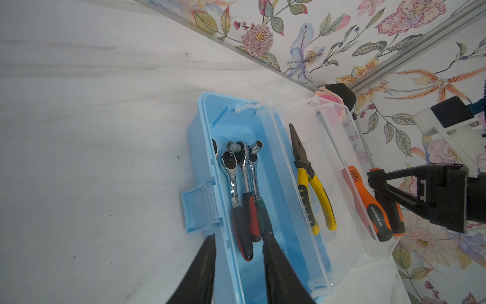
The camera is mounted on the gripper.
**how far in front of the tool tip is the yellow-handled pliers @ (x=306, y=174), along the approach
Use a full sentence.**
Counting only the direction the gripper points, the yellow-handled pliers @ (x=306, y=174) is ahead of the jaw tips by 5.8 inches.

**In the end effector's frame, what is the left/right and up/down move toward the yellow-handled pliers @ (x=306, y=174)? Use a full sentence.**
To line the gripper up with the yellow-handled pliers @ (x=306, y=174) in its own frame, it should move 4.0 inches right and 2.4 inches down.

